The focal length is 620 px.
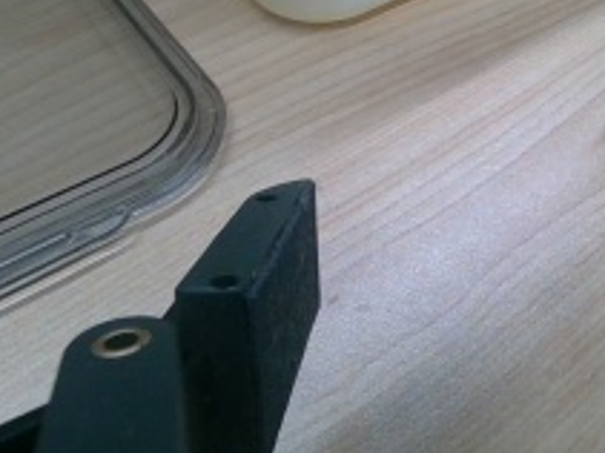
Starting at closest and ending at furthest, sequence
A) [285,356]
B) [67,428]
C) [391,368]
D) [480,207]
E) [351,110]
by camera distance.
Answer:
[67,428] → [285,356] → [391,368] → [480,207] → [351,110]

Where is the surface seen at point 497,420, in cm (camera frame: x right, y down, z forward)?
(3.9, 3.9, 12.1)

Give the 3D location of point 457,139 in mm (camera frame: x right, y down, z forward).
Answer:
(42, -24, 165)

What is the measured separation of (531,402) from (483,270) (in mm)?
32

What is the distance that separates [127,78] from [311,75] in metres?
0.052

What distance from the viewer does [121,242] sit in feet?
0.507

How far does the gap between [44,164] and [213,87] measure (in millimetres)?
47

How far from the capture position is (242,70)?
188mm

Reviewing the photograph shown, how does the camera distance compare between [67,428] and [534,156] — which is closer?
[67,428]

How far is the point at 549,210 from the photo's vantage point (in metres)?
0.148

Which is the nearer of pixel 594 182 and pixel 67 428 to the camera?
pixel 67 428

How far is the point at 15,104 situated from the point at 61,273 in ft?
0.196

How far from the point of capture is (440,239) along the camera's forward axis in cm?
14.7

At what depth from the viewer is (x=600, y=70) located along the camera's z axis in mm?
177

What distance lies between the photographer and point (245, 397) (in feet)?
0.249

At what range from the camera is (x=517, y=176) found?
0.156 metres

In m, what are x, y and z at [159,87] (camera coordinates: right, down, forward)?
(-0.039, -0.039, 0.183)

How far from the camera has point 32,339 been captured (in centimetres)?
14.2

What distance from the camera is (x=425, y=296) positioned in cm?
13.8

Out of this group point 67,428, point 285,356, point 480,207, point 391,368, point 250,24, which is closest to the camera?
point 67,428

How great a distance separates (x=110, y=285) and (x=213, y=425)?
0.254 ft

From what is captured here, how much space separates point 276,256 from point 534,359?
0.241 feet

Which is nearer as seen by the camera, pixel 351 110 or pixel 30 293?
pixel 30 293
